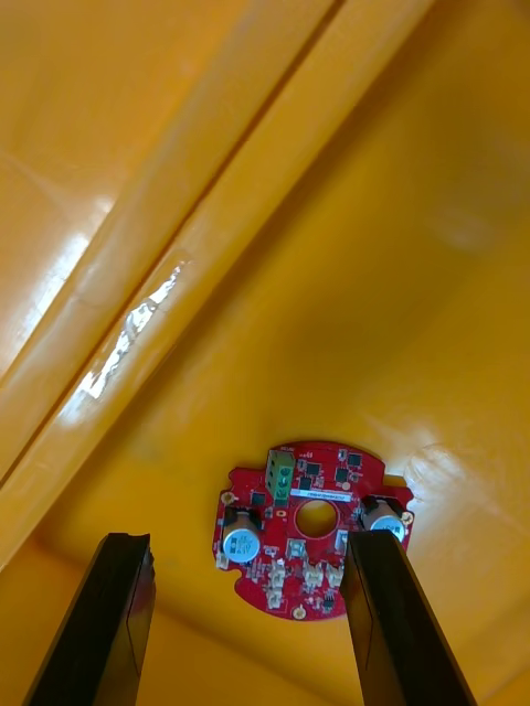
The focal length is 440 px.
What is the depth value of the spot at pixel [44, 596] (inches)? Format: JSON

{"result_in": 7.9}

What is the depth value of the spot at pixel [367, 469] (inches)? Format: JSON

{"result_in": 7.8}

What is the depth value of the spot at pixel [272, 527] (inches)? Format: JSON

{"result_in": 7.8}

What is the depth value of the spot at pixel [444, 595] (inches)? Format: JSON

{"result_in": 8.9}

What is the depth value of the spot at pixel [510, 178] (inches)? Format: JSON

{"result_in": 6.4}

